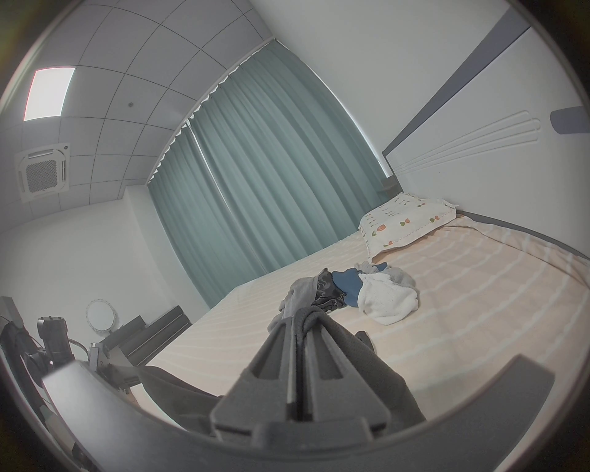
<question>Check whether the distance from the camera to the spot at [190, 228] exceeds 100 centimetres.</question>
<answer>yes</answer>
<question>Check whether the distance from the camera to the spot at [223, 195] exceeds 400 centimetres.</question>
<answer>no</answer>
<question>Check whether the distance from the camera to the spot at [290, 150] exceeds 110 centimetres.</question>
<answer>yes</answer>
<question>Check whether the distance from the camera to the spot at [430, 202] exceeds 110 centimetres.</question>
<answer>no</answer>
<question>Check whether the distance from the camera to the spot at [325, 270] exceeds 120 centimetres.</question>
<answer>no</answer>
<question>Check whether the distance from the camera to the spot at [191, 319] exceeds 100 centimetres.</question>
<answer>yes</answer>
